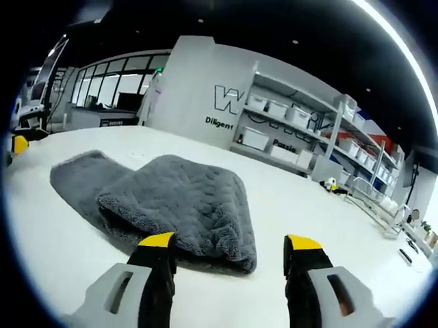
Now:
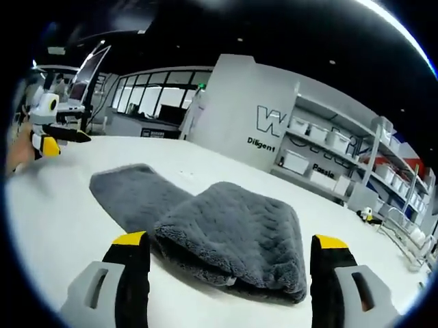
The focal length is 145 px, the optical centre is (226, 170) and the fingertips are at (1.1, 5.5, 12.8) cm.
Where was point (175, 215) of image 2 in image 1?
[112, 187]
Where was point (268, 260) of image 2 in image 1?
[206, 225]
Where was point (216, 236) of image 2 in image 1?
[150, 203]
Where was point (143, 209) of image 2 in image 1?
[94, 191]
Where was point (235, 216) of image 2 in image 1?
[173, 185]
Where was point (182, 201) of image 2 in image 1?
[123, 176]
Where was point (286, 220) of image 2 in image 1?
[226, 185]
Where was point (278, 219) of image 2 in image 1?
[218, 184]
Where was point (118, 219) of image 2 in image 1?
[73, 203]
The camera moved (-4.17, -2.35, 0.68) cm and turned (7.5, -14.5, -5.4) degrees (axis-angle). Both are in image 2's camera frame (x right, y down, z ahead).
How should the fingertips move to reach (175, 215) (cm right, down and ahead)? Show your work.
Match in image 1: (112, 187)
Lens distortion: too large to triangulate
Depth by eye ≈ 15.1 cm
Right of the camera ≈ -5.9 cm
Down from the camera ≈ 5.1 cm
From the fingertips = (right, down, depth) - fingertips = (-5.9, 5.1, 15.1) - (1.1, 5.5, 12.8) = (-7.0, -0.4, 2.3) cm
Is that point where the fingertips would close? no
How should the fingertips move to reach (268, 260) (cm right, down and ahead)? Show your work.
Match in image 1: (206, 225)
Lens distortion: too large to triangulate
Depth by eye ≈ 14.7 cm
Right of the camera ≈ 5.1 cm
Down from the camera ≈ 10.9 cm
From the fingertips = (right, down, depth) - fingertips = (5.1, 10.9, 14.7) - (1.1, 5.5, 12.8) = (4.0, 5.4, 1.9) cm
Is that point where the fingertips would close? no
